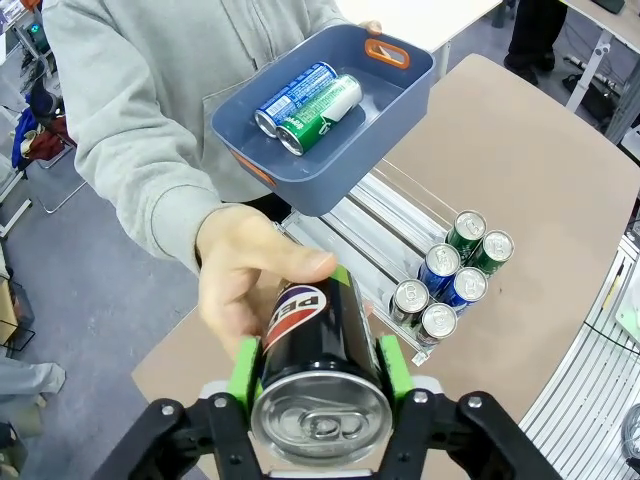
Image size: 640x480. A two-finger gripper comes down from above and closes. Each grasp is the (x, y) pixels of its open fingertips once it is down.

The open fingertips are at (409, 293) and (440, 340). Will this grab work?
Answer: No

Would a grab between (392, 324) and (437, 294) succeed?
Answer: Yes

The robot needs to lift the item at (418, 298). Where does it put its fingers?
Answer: [[439, 352], [447, 298]]

